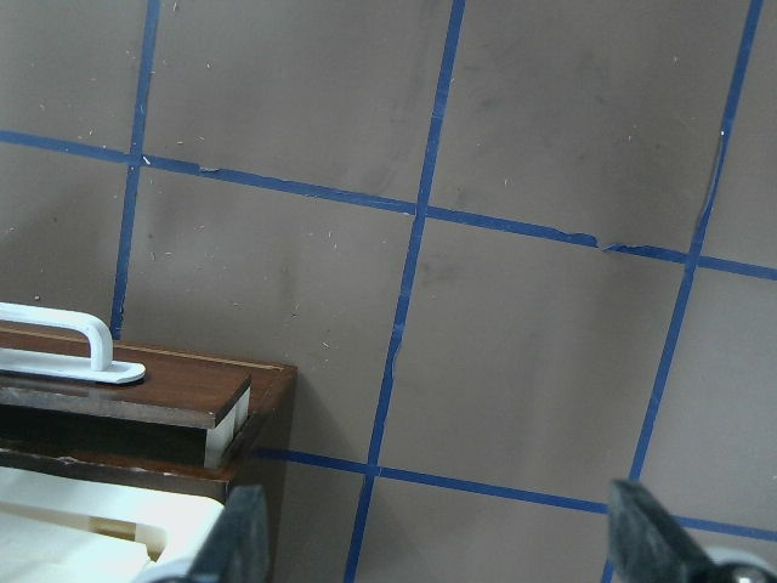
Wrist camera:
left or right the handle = Left.
